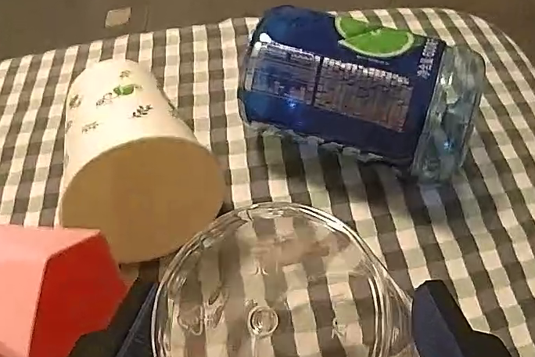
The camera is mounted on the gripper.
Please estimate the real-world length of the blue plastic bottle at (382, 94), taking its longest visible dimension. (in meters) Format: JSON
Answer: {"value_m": 0.107}
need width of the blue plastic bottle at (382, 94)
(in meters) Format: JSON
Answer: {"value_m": 0.062}
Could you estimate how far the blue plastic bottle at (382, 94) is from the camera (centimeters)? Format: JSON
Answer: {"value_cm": 20.3}
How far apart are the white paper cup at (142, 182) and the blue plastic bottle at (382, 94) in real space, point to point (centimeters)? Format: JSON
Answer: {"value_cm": 10.6}
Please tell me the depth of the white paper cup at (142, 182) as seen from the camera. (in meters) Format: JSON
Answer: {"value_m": 0.183}
